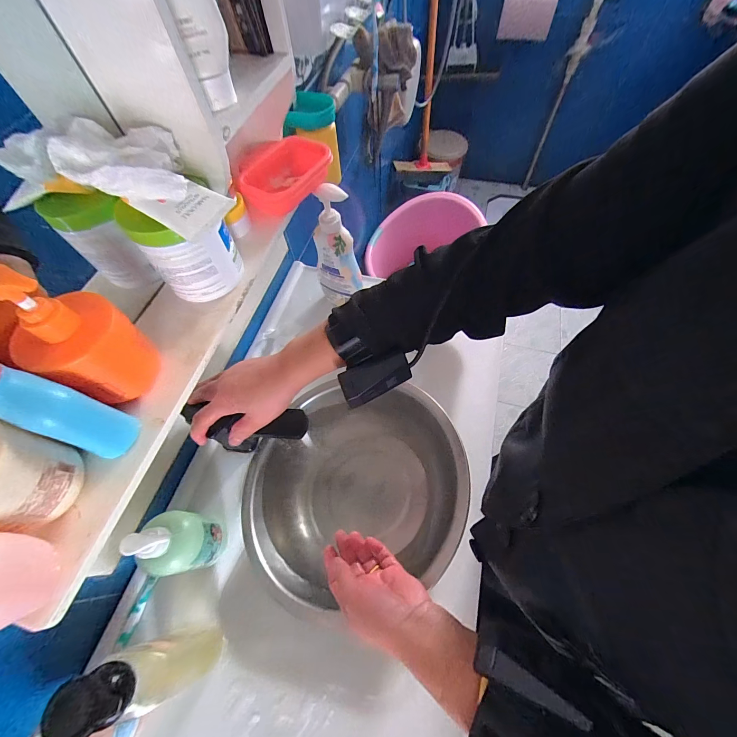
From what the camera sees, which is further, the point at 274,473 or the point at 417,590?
the point at 274,473

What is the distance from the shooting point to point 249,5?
35.2 cm

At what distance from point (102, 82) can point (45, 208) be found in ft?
0.431

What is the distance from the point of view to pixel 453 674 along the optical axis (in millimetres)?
245

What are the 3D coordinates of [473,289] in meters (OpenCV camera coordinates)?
(0.091, -0.068, 0.281)

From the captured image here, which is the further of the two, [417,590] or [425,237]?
[425,237]

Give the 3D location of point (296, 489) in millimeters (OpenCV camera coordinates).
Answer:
(-120, 201, 545)

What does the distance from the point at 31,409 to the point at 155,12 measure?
0.969ft

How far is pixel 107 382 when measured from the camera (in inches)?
11.23

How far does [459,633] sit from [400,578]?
76mm

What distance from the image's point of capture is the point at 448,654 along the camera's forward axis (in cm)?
25.7

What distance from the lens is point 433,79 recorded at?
1.343 meters

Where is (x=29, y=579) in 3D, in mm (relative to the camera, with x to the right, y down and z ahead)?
(-240, 150, 231)

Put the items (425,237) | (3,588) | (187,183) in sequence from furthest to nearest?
(425,237), (187,183), (3,588)

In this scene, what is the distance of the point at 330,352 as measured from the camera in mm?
327

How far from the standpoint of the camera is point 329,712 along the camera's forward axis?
39.7cm

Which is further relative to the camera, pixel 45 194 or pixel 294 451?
pixel 294 451

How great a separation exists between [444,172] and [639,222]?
4.934ft

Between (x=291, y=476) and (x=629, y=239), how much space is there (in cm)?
52.5

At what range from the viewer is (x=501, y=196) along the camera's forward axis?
2019 mm

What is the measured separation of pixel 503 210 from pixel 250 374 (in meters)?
2.267

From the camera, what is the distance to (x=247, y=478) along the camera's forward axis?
53.4cm

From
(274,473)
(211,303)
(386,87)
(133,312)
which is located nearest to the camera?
(211,303)
